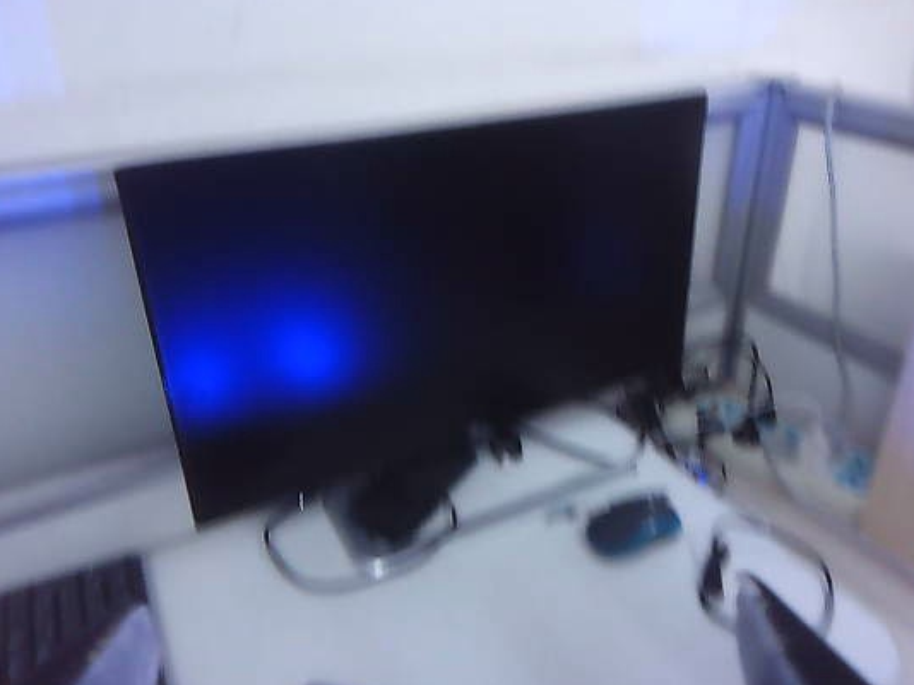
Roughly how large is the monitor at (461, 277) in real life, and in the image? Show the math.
Real span ≈ 53.2 cm
Edge pixels: (155, 347), (692, 225)
Span in pixels = √((692 − 155)² + (347 − 225)²) = 551 px
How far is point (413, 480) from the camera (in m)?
0.812
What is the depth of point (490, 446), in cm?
89.6
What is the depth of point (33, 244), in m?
0.615
